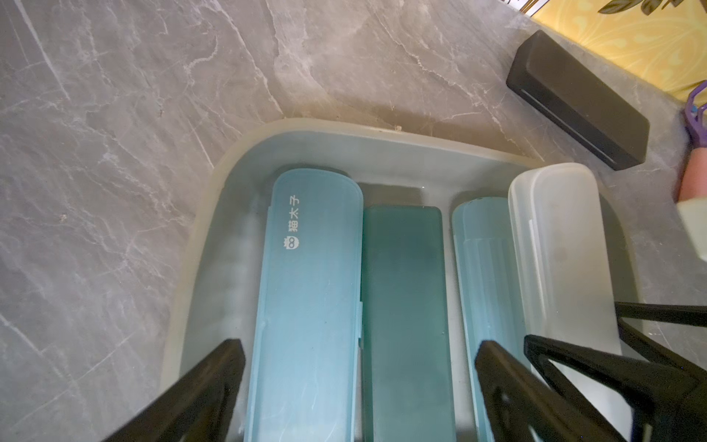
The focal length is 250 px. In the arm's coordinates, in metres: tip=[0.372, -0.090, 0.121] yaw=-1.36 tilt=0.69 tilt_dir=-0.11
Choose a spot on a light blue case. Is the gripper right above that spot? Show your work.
Light blue case: at (309, 286)
Spot straight below the gripper: (323, 311)
Offset right in the picture ≈ -0.011 m
Offset up in the picture ≈ 0.017 m
Picture right, in the arm's axes = (cos(yaw), sin(yaw)) = (cos(-1.36), sin(-1.36)) = (0.209, -0.978)
Picture up, in the arm's axes = (-sin(yaw), cos(yaw)) = (0.978, 0.209)
Move = offset right × picture right + offset up × picture up = -0.011 × (0.209, -0.978) + 0.017 × (0.978, 0.209) = (0.014, 0.014) m
Target = tip + move = (0.372, -0.090) + (0.014, 0.014) = (0.386, -0.076) m
Length of the move = √(0.014² + 0.014²) = 0.01980 m
Lined up (within 0.02 m)? 0.01980 < 0.02, so yes
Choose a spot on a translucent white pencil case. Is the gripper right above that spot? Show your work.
Translucent white pencil case: at (554, 237)
Spot straight below the gripper: (323, 311)
Offset right in the picture ≈ 0.158 m
Offset up in the picture ≈ 0.050 m
Picture right, in the arm's axes = (cos(yaw), sin(yaw)) = (cos(-1.36), sin(-1.36)) = (0.209, -0.978)
Picture up, in the arm's axes = (-sin(yaw), cos(yaw)) = (0.978, 0.209)
Move = offset right × picture right + offset up × picture up = 0.158 × (0.209, -0.978) + 0.050 × (0.978, 0.209) = (0.082, -0.144) m
Target = tip + move = (0.372, -0.090) + (0.082, -0.144) = (0.454, -0.234) m
Length of the move = √(0.082² + (-0.144)²) = 0.166 m
Lined up (within 0.02 m)? 0.166 ≥ 0.02, so no
